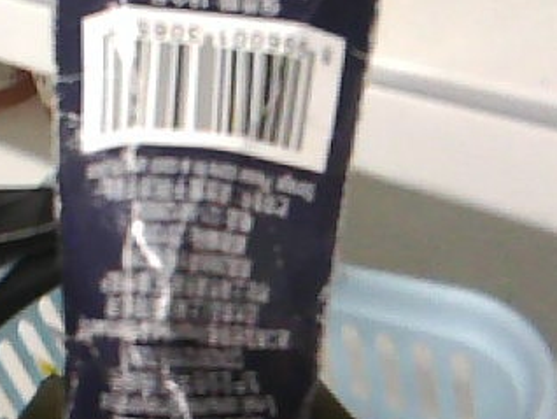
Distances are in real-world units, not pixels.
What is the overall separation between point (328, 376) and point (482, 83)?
0.20 m

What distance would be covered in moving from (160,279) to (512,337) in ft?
0.93

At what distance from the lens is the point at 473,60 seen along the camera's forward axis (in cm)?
26.5

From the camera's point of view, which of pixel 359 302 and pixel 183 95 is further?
pixel 359 302

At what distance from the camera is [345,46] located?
90 millimetres

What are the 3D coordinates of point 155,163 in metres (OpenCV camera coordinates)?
(-0.012, -0.005, 0.087)

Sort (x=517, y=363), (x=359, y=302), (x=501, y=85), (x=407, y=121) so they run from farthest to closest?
(x=359, y=302) → (x=517, y=363) → (x=407, y=121) → (x=501, y=85)

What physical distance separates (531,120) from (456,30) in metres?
0.04

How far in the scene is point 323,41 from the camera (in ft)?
0.29

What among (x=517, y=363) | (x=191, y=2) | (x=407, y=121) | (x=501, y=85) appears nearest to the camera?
(x=191, y=2)

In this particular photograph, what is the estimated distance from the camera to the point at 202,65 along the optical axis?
0.09 meters

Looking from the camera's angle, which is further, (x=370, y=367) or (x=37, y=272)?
(x=370, y=367)

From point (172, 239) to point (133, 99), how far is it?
0.048ft

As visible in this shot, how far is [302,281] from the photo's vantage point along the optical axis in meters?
0.09

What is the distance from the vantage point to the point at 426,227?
64.7cm

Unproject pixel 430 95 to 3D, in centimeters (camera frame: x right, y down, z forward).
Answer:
(4.5, -3.4, 26.9)

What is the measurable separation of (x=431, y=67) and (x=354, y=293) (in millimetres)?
139

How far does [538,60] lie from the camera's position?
26.0 cm

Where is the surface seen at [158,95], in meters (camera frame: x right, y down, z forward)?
(-0.012, -0.011, 0.086)

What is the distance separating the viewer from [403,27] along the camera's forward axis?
0.929 feet

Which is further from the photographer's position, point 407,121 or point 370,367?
point 370,367

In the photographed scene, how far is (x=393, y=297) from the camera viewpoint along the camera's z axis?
1.225 feet
